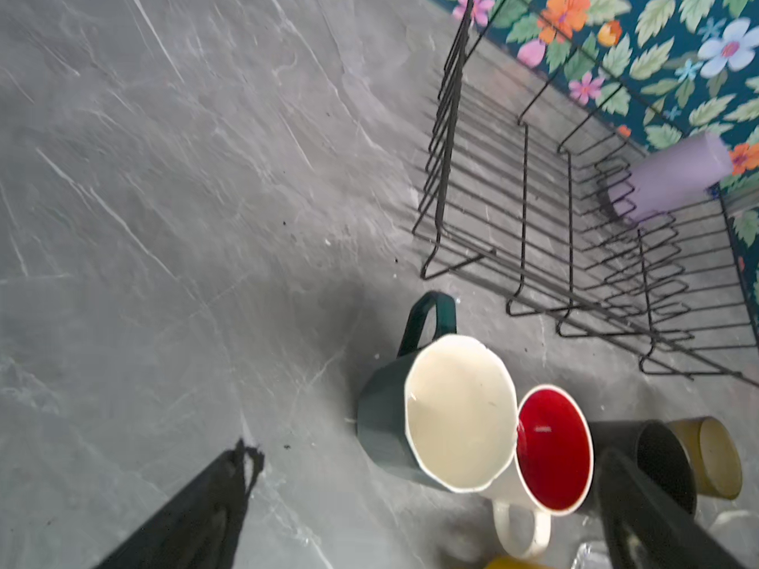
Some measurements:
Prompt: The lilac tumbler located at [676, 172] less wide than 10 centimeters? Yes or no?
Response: Yes

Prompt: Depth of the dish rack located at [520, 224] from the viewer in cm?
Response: Around 48.3 centimeters

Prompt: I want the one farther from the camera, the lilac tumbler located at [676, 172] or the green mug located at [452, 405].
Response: The lilac tumbler

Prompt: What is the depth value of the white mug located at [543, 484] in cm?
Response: Around 31.5 centimeters

